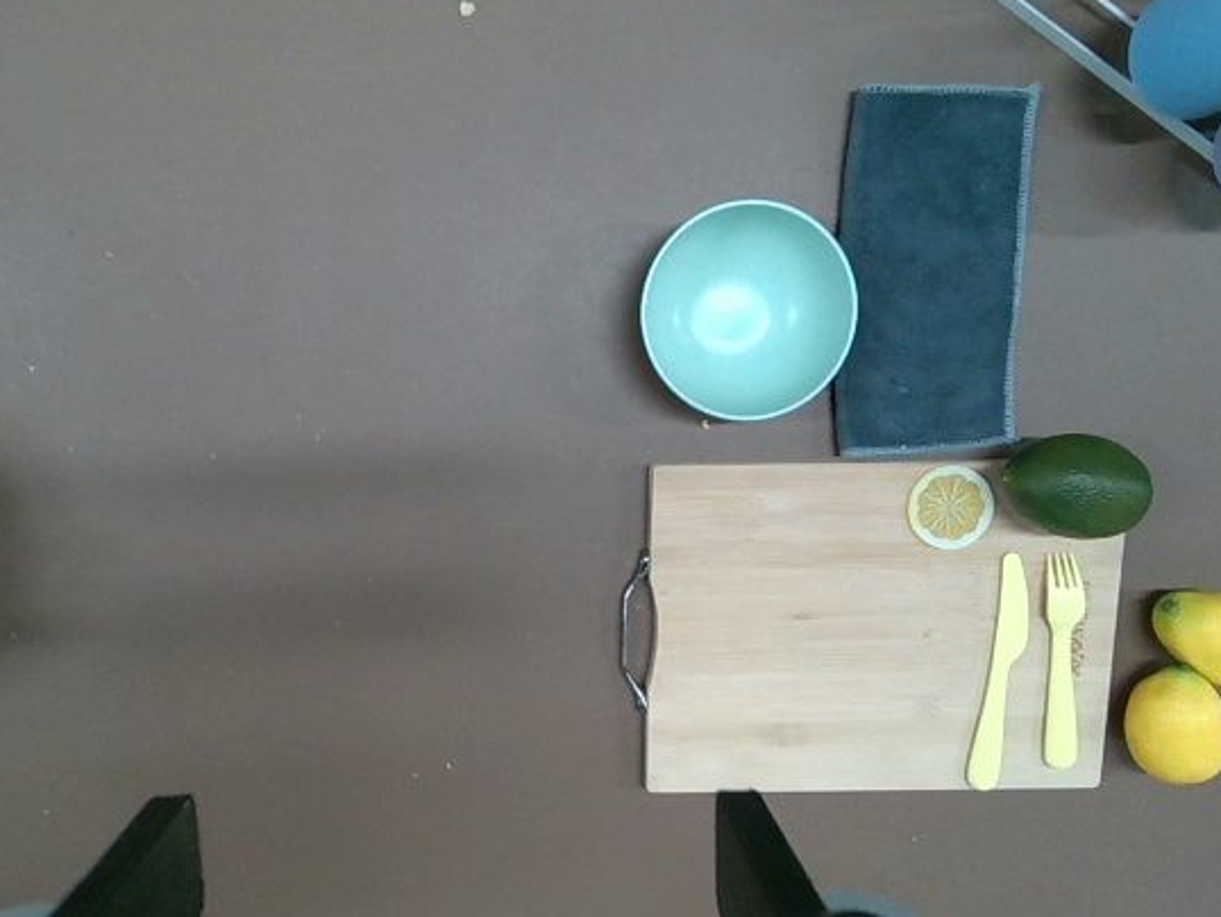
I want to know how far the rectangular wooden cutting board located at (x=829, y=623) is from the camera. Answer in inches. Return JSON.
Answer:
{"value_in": 24.0}
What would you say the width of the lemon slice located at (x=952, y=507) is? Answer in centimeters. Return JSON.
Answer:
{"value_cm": 5.9}
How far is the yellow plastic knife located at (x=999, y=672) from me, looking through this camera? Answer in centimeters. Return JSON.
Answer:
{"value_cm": 61.4}
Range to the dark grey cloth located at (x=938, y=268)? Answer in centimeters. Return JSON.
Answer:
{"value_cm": 58.0}
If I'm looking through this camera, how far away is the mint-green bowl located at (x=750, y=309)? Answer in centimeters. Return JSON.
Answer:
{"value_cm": 57.5}
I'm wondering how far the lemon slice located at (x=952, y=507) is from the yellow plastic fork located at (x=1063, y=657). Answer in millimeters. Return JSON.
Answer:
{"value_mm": 139}
